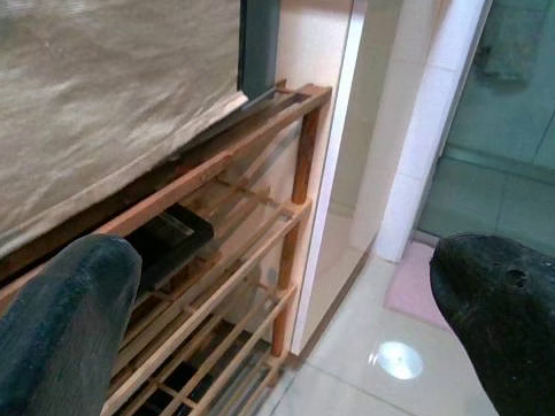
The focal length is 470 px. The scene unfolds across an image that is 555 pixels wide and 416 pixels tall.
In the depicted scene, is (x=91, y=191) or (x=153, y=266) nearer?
(x=91, y=191)

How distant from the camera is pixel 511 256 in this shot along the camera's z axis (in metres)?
0.080

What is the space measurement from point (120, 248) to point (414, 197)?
1078mm

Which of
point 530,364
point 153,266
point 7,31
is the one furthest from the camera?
point 153,266

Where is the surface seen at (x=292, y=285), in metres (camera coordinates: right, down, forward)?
(0.026, 0.137, 0.810)

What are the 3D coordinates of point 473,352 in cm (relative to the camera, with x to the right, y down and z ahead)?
(3.8, 2.8, 9.1)

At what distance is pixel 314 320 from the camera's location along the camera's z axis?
0.909 metres

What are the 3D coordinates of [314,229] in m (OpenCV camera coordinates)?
(0.060, 0.035, 0.757)

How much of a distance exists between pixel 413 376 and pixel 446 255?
37.23 inches

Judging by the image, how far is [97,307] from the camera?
7.5cm

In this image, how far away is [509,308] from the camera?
0.256ft

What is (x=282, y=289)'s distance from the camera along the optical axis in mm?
806

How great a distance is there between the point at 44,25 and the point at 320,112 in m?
0.446

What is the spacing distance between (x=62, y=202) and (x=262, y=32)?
0.899 feet

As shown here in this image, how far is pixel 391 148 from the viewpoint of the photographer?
0.965 metres

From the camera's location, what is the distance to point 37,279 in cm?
7.2

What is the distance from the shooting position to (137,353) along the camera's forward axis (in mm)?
479

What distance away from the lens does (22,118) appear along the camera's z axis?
0.239 meters

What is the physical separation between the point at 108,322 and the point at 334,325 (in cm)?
97.8

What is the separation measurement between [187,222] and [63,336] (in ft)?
1.757

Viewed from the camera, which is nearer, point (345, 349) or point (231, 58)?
point (231, 58)

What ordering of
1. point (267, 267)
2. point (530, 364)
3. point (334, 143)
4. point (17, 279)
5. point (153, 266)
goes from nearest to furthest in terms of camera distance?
point (530, 364), point (17, 279), point (153, 266), point (334, 143), point (267, 267)

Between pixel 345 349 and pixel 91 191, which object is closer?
pixel 91 191
